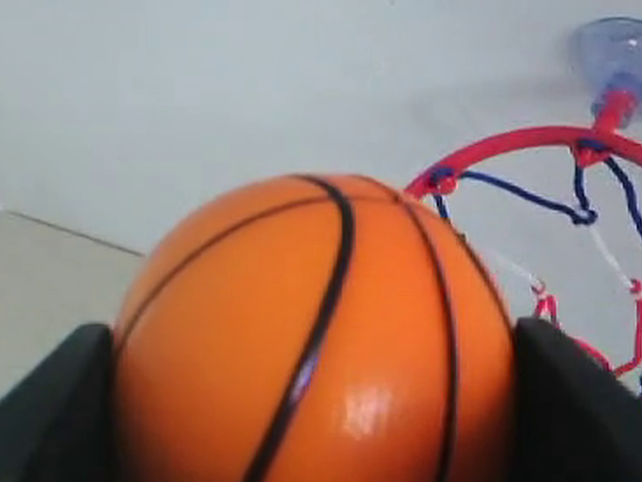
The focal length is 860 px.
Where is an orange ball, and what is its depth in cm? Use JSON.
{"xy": [311, 407], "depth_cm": 9.0}
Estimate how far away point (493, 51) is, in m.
0.275
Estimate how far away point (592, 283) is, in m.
0.343
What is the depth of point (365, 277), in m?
0.097
